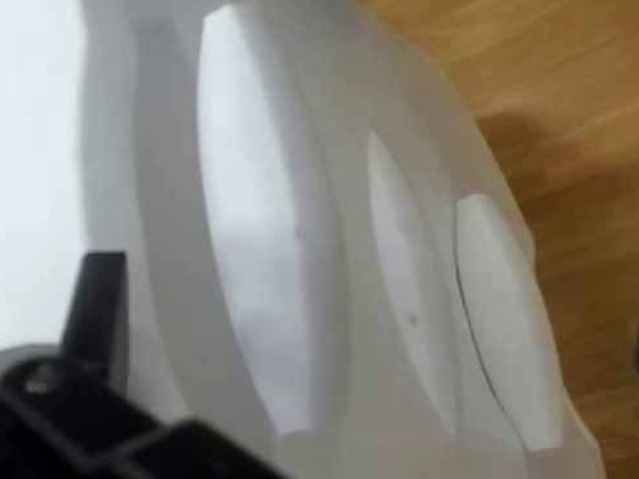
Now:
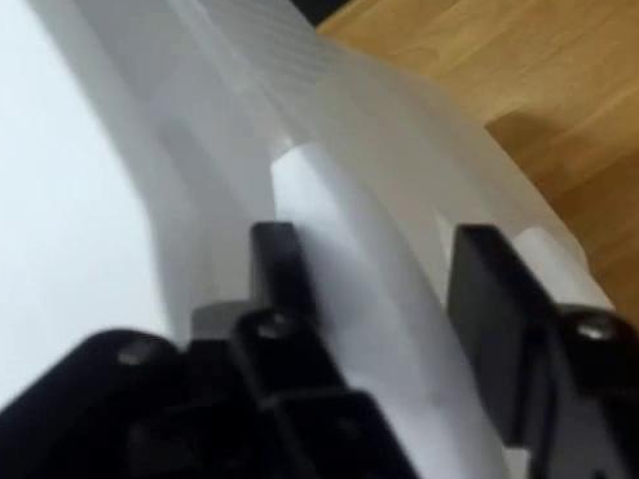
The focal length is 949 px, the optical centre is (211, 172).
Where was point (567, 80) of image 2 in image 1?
[565, 90]
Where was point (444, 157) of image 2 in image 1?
[409, 103]
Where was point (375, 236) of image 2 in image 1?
[285, 88]
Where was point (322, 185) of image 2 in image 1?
[251, 38]
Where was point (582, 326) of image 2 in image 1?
on the gripper
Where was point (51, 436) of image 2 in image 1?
on the gripper
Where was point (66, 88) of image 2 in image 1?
out of view
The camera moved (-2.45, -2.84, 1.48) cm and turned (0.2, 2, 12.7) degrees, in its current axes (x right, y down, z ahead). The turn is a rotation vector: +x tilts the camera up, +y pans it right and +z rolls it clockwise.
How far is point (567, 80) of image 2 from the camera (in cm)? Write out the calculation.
Match in image 1: (565, 90)
Lens distortion: small
Corrected for the turn = (565, 90) rotated by (-0.2, -2, -12.7) degrees = (502, 23)
Shift in x = 502 - 567 = -65 px
Pixels from centre = 502 - 211 = 291 px
Depth = (focal length × move right - pixels from centre × move ahead) / shift = (949 × (-2.45) - 291 × 1.48) / (-65) = (-2325.05 - 430.68) / (-65) = -2755.73 / (-65) = 42.4 cm
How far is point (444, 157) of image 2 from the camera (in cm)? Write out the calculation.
Match in image 1: (409, 103)
Lens distortion: small
Corrected for the turn = (409, 103) rotated by (-0.2, -2, -12.7) degrees = (355, 69)
Shift in x = 355 - 444 = -89 px
Pixels from centre = 355 - 211 = 144 px
Depth = (focal length × move right - pixels from centre × move ahead) / shift = (949 × (-2.45) - 144 × 1.48) / (-89) = (-2325.05 - 213.12) / (-89) = -2538.17 / (-89) = 28.5 cm
